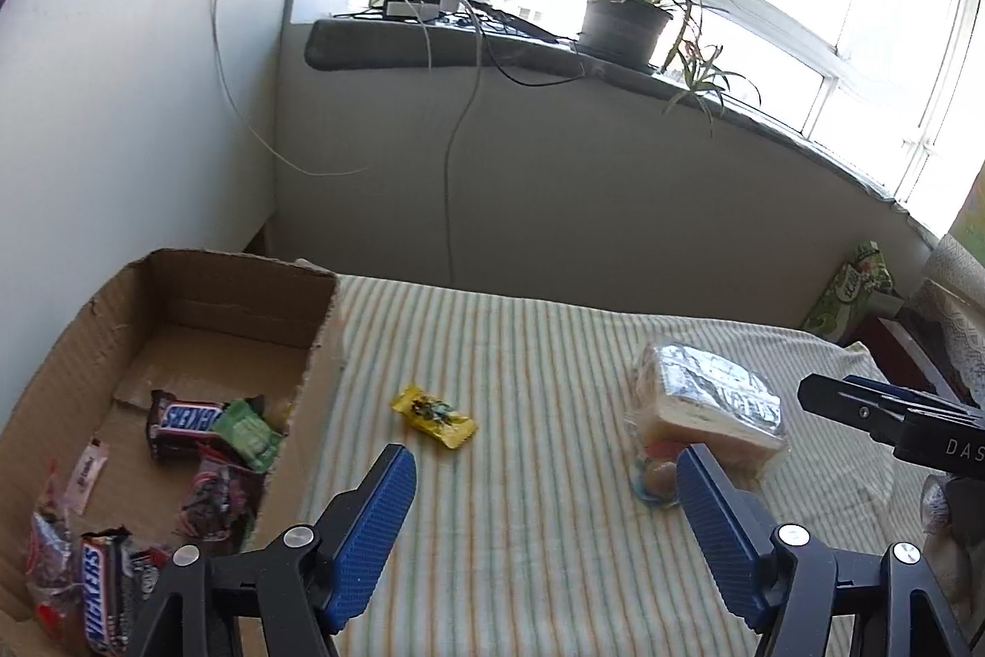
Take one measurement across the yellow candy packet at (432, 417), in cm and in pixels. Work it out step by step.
Real span ≈ 4.9 cm
Opposite edges: (397, 394), (468, 440)
Apparent span = √((468 - 397)² + (440 - 394)²) = 85 px
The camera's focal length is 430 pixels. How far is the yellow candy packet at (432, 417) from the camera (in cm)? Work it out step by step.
Depth = focal length × real span / apparent span = 430 × 4.9 / 85 = 24.8 cm
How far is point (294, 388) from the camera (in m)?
0.224
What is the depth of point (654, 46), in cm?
54.8
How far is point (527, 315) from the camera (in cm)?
34.0
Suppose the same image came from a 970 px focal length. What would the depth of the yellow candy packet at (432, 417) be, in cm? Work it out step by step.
Depth = focal length × real span / apparent span = 970 × 4.9 / 85 = 55.9 cm
